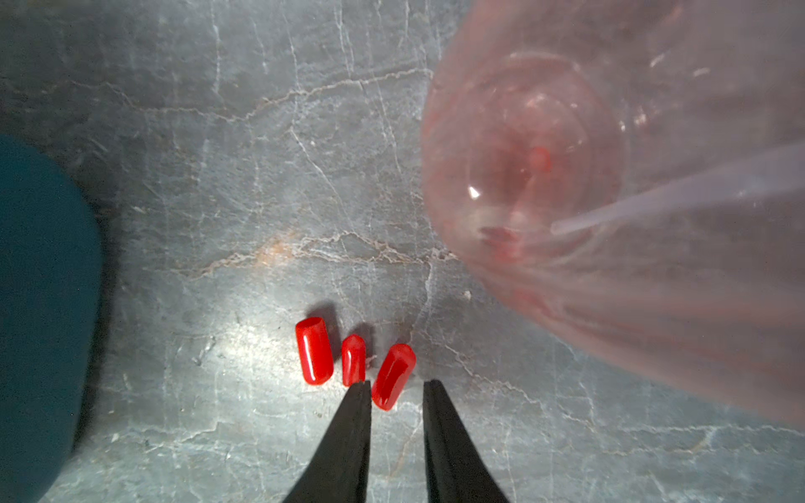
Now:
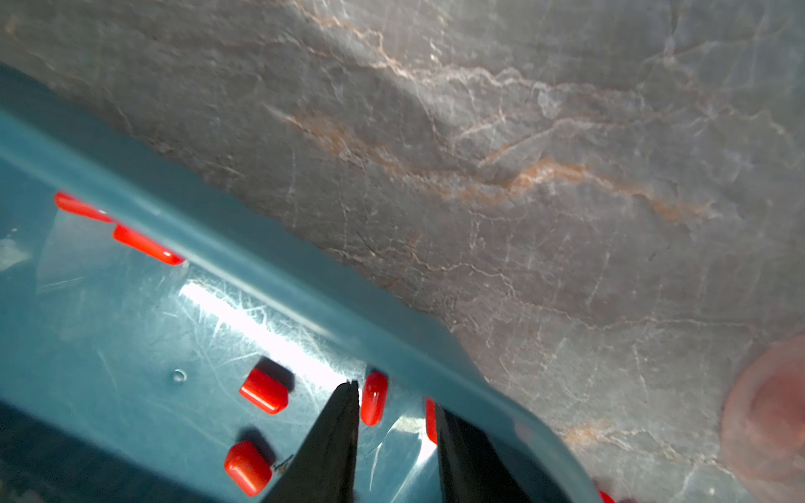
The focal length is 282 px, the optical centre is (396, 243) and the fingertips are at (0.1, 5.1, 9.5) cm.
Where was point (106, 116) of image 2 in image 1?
out of view
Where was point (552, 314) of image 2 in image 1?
[181, 114]
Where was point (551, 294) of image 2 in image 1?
[171, 92]
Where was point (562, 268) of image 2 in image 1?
[171, 58]
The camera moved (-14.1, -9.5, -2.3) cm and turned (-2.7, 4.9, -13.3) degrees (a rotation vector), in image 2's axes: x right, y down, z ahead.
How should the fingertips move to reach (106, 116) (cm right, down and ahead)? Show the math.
In image 1: out of view, so can't triangulate
Depth ≈ 9.7 cm
Right of the camera ≈ -10.1 cm
Down from the camera ≈ -4.1 cm
Offset = (right, down, depth) - fingertips = (-10.1, -4.1, 9.7) - (0.1, 5.1, 9.5) = (-10.2, -9.2, 0.2) cm
Is that point where the fingertips would close? no
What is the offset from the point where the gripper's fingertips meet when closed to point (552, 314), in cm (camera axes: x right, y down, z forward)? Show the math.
In image 1: (181, 114)
Lens distortion: small
Corrected for the turn = (181, 114) rotated by (2.7, -4.9, 13.3) degrees = (175, 34)
Shift in x = 175 - 552 = -377 px
Pixels from centre = 175 - 396 = -221 px
Depth = (focal length * move right - pixels from centre * move ahead) / shift = (282 * (-14.1) - (-221) * (-2.3)) / (-377) = (-3976.2 - 508.3) / (-377) = -4484.5 / (-377) = 11.9 cm
Right of the camera ≈ 6.6 cm
Down from the camera ≈ 2.8 cm
Offset = (right, down, depth) - fingertips = (6.6, 2.8, 11.9) - (0.1, 5.1, 9.5) = (6.5, -2.3, 2.4) cm
Is that point where the fingertips would close? no
